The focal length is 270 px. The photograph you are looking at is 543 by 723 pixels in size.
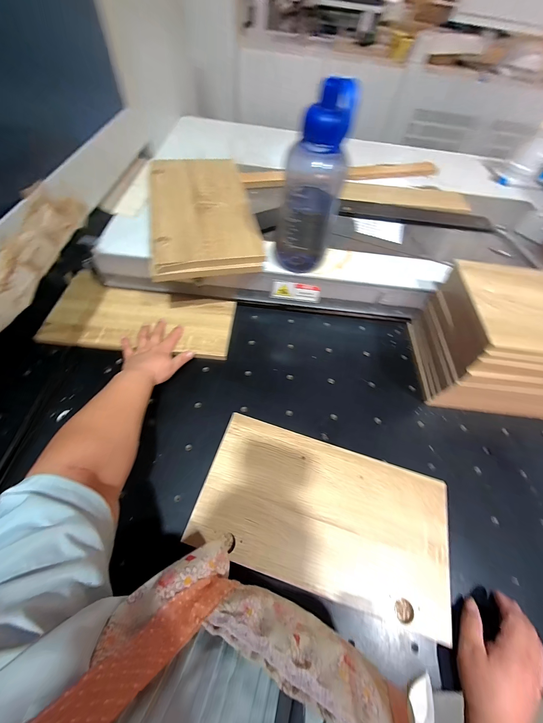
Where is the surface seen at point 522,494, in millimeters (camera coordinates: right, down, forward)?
(419, 222, 456)

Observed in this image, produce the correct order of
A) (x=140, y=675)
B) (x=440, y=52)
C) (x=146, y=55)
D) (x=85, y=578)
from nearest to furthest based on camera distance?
(x=140, y=675)
(x=85, y=578)
(x=146, y=55)
(x=440, y=52)

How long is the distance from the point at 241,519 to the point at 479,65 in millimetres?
2837

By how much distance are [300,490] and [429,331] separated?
0.397m

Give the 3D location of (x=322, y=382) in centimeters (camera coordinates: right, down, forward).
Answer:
(10.2, 4.2, 54.5)

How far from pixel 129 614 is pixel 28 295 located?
1.430 ft

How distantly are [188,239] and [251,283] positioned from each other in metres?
0.141

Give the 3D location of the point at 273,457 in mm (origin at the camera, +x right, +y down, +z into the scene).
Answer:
(4, 154, 439)

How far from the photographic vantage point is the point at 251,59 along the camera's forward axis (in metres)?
1.532

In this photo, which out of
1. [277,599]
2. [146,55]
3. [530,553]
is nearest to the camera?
[277,599]

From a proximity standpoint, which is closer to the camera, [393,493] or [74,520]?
[74,520]

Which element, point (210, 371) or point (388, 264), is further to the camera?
point (388, 264)

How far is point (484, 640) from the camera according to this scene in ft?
1.088

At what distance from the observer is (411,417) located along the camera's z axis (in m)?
0.518

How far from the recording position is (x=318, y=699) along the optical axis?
0.605 ft

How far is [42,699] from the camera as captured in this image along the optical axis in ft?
0.484

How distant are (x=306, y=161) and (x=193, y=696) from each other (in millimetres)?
582

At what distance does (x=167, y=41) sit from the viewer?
2.518 feet

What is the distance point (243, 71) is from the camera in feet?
5.135

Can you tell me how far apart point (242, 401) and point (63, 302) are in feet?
1.481

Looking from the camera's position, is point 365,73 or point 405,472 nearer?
point 405,472

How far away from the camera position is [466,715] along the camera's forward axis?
0.302 m

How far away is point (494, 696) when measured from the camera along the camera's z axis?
0.295m
